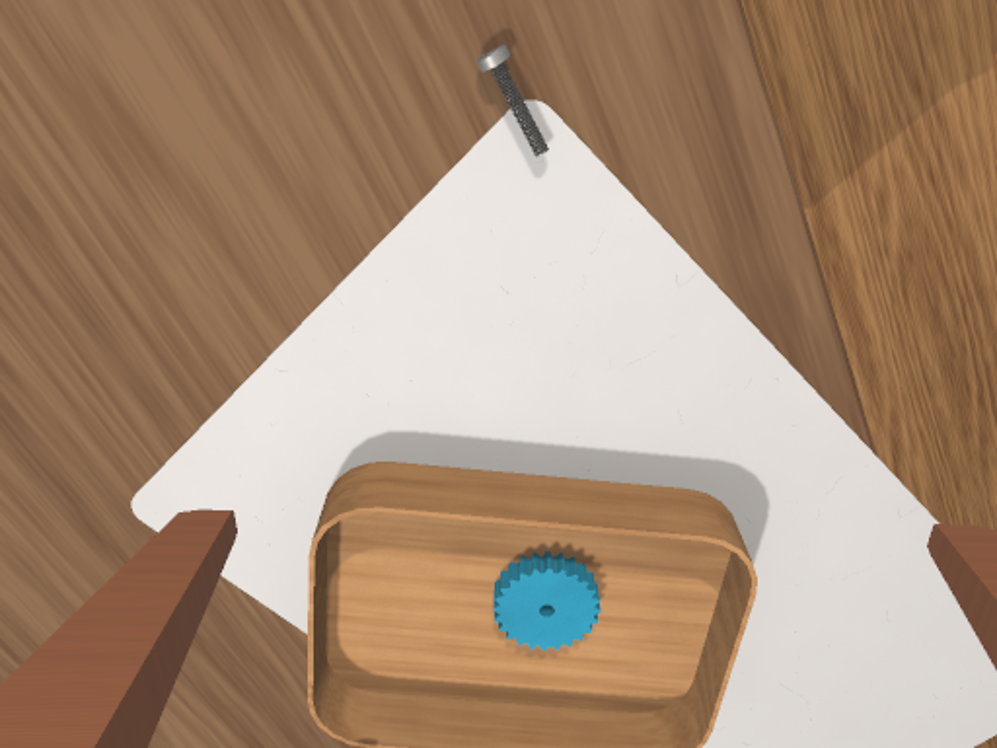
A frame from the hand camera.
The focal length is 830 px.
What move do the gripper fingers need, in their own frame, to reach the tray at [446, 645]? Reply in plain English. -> Relative to the gripper's fingertips, the tray at [446, 645] is positioned 0.044 meters left, 0.233 meters down and 0.198 meters forward.
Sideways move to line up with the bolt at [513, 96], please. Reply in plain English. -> With respect to the gripper tips, the lateral displacement of the bolt at [513, 96] is 0.013 meters left.
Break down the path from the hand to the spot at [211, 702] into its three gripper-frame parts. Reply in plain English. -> The displacement from the fingertips to the spot at [211, 702] in the end-effector frame is 0.171 meters left, 0.276 meters down and 0.197 meters forward.
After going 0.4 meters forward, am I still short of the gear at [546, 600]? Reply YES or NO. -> NO
